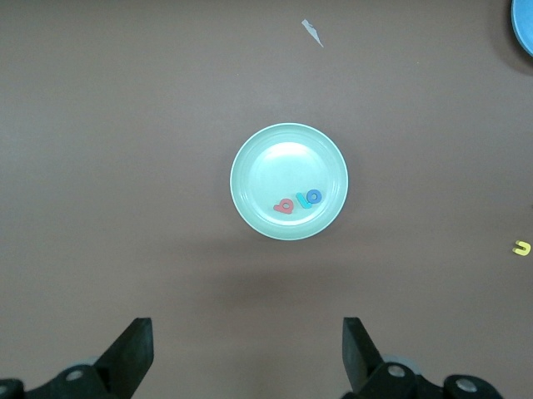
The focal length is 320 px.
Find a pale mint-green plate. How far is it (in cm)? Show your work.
Location: (289, 168)
Edge pixels: (230, 181), (347, 181)
Apparent size = 347 - 230 = 117 px
Physical size ≈ 19.6 cm
Distance from the camera = focal length * physical size / apparent size = 320 * 19.6 / 117 = 53.6 cm
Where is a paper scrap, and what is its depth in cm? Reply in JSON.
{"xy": [306, 24], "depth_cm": 53.2}
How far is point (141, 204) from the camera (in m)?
0.575
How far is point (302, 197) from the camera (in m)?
0.562
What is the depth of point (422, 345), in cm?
59.4
